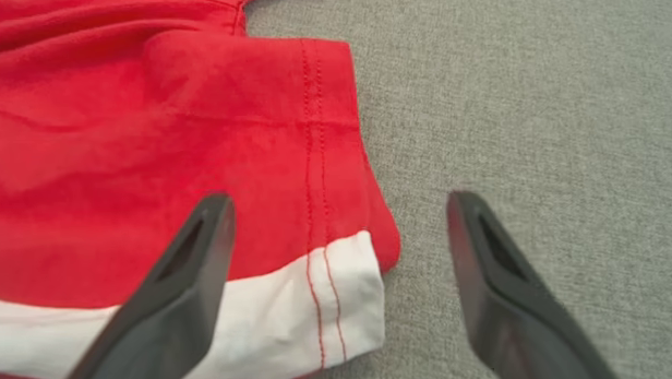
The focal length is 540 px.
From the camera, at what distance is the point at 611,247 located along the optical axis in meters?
0.188

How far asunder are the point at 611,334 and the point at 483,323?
10.6 cm

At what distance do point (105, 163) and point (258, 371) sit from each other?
8.3cm

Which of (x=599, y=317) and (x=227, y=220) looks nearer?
(x=227, y=220)

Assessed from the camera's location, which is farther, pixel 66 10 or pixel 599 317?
pixel 66 10

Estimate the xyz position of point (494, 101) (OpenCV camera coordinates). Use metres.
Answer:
(0.067, -0.037, 0.227)

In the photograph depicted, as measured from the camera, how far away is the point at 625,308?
174 millimetres

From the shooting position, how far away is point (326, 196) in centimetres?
15.7

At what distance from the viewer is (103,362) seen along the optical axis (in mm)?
69

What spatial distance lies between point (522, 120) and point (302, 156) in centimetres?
10.3

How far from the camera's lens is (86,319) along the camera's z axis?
0.142 m

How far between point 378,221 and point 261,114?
0.054m

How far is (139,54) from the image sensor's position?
20.0 centimetres

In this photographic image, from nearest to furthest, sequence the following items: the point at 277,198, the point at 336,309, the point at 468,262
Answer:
1. the point at 468,262
2. the point at 336,309
3. the point at 277,198

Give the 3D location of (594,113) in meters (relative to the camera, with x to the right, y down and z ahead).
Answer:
(0.111, -0.033, 0.231)

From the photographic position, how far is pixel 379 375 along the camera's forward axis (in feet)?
0.500

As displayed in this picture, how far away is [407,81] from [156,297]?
17.1cm

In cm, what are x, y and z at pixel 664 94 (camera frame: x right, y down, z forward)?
(15.1, -4.3, 24.6)

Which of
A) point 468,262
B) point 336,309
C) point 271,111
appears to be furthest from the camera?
point 271,111

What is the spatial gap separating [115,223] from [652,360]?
0.548 ft

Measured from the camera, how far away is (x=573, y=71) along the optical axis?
24.8 centimetres

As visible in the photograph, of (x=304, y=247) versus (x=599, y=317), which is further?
(x=599, y=317)

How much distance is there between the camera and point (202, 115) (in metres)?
0.175
